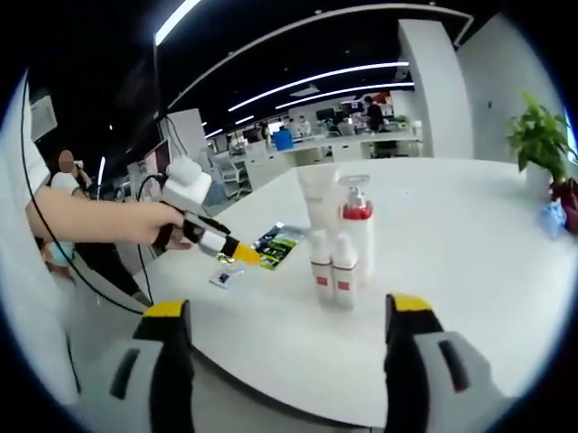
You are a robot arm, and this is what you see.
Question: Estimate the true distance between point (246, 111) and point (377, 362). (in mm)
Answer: 5968mm

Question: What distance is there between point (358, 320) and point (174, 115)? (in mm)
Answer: 5040mm

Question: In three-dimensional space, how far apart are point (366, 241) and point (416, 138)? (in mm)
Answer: 2445mm

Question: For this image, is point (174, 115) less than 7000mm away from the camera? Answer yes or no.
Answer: yes

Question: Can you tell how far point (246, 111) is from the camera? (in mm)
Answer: 4953mm

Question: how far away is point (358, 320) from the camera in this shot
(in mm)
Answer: 213mm

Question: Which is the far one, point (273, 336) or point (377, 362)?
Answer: point (273, 336)

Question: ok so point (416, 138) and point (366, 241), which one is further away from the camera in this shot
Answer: point (416, 138)

